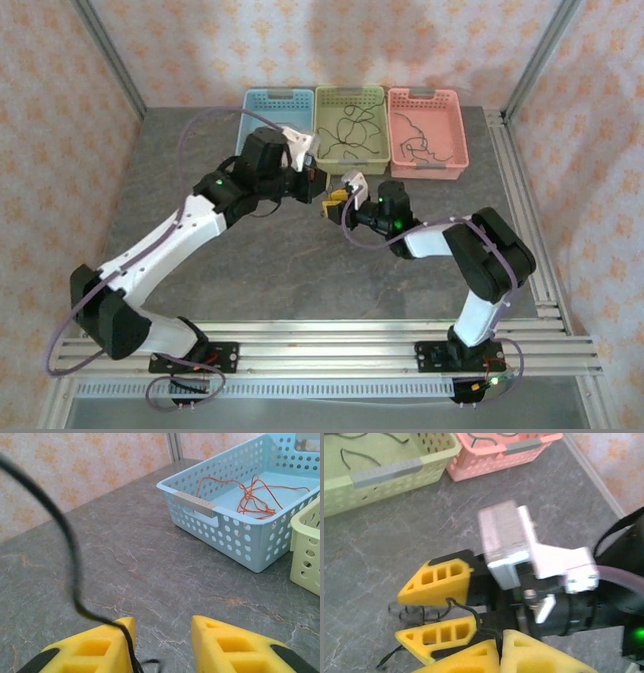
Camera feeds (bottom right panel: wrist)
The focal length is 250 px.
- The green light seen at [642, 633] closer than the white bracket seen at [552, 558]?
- Nope.
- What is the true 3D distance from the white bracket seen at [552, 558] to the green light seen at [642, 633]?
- About 5.3 inches.
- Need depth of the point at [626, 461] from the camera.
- About 23.1 inches.
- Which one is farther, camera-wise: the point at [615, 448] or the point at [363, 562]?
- The point at [615, 448].
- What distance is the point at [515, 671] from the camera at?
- About 2.5 inches.
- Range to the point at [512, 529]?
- About 5.5 inches.
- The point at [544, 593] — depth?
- About 5.2 inches.
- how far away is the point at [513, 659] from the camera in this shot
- About 2.7 inches.
